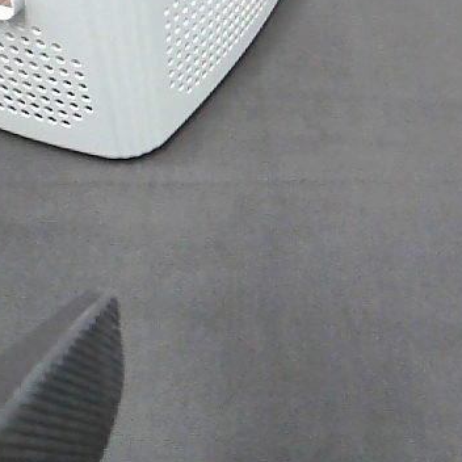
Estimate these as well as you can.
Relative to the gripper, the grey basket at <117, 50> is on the left.
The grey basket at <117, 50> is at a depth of 39.9 centimetres.
